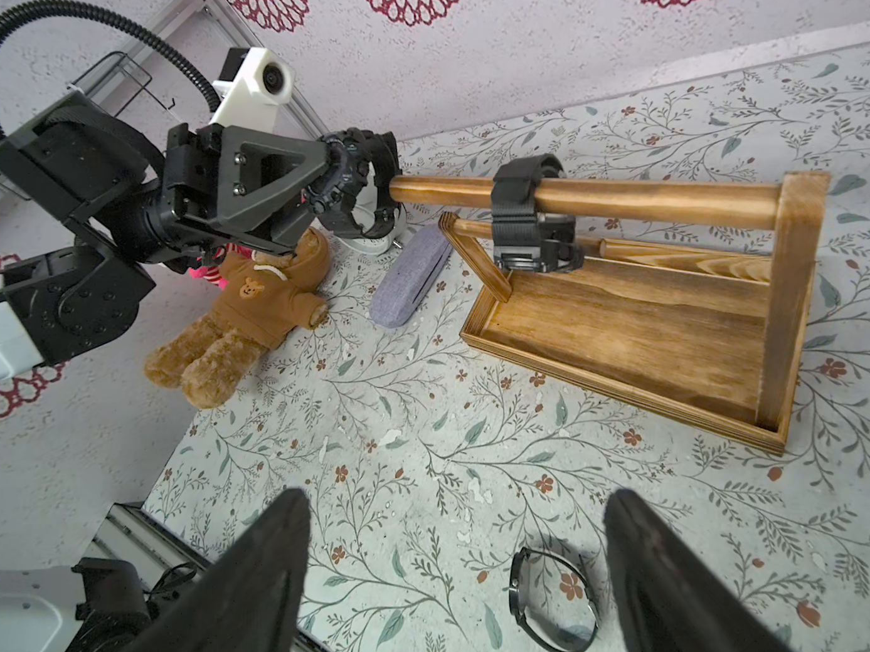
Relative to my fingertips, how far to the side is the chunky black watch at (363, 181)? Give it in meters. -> Left 0.067 m
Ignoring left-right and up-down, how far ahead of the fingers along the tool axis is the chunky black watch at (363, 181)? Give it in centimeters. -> 22.0 cm
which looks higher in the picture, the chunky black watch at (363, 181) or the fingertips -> The chunky black watch at (363, 181)
